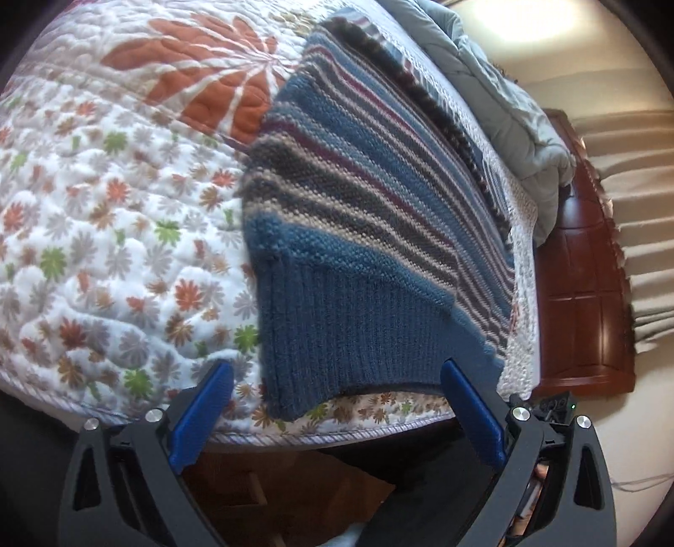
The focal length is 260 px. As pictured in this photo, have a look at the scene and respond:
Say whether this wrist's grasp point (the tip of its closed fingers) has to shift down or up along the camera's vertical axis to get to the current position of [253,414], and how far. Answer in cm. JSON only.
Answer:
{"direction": "down", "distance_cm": 3.2}

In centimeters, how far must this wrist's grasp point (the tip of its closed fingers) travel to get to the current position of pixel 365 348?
3.9

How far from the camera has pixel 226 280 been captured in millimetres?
116

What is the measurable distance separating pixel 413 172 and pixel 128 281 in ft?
0.799

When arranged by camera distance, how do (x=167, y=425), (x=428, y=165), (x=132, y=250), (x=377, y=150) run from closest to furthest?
(x=167, y=425) → (x=132, y=250) → (x=377, y=150) → (x=428, y=165)

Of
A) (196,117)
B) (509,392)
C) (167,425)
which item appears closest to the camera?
(167,425)

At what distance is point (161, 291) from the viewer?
0.093 m

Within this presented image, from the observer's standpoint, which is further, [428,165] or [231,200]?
[428,165]

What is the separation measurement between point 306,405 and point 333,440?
5.5cm

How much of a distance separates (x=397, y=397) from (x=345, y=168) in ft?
0.604

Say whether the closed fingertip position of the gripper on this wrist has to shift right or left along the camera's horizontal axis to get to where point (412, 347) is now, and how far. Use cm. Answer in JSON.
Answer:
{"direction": "right", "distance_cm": 6.3}

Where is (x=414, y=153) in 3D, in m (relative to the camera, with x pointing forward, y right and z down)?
(0.234, 0.081, -0.137)

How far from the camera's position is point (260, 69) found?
0.134 metres

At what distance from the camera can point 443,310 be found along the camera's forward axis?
0.245 meters

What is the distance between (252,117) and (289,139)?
0.031 metres

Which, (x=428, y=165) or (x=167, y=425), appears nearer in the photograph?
(x=167, y=425)

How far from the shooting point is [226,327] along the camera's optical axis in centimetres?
11.3

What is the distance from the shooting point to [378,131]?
7.83 inches

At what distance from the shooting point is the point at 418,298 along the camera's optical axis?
0.215 m

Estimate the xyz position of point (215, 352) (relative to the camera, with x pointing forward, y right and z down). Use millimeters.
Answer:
(107, -56, 31)

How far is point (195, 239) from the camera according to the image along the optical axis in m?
0.107

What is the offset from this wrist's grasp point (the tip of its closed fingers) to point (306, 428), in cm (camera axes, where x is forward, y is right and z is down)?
(1.0, -1.8, 5.3)

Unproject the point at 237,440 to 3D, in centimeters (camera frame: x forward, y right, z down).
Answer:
(11.2, -5.2, 8.2)

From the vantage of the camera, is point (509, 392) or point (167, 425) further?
point (509, 392)

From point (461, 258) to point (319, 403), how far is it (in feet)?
0.789

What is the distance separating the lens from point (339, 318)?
0.502ft

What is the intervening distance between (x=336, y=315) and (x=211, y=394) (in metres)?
0.086
